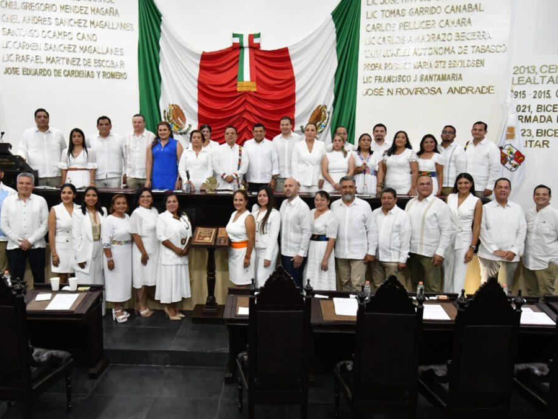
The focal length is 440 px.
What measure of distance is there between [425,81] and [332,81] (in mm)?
1651

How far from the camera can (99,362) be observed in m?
4.16

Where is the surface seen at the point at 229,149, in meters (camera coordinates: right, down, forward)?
(-0.78, -0.92, 6.82)

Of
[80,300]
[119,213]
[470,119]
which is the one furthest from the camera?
[470,119]

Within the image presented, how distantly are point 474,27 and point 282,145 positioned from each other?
4.01 meters

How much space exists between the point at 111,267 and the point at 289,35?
5618 mm

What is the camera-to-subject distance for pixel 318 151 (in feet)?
20.7

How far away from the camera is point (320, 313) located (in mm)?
3625

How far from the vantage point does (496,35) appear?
780cm

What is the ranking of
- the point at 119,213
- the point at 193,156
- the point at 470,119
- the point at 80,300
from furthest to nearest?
1. the point at 470,119
2. the point at 193,156
3. the point at 119,213
4. the point at 80,300

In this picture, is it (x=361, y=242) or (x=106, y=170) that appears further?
(x=106, y=170)

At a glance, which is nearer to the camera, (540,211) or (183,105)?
(540,211)

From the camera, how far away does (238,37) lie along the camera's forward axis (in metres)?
8.21

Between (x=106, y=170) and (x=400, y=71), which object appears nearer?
(x=106, y=170)

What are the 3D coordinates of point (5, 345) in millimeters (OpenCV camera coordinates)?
(-1833, 912, 2877)

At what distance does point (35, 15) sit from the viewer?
8.10 m

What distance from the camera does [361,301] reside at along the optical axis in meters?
2.86

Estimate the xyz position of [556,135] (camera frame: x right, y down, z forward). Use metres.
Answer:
(4.85, -1.29, 7.99)

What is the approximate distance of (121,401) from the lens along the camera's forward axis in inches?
145

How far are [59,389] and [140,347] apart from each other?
83 centimetres

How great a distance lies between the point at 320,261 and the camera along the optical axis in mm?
5112

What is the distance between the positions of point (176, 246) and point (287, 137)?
2900 mm

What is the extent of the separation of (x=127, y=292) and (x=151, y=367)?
1.08 meters
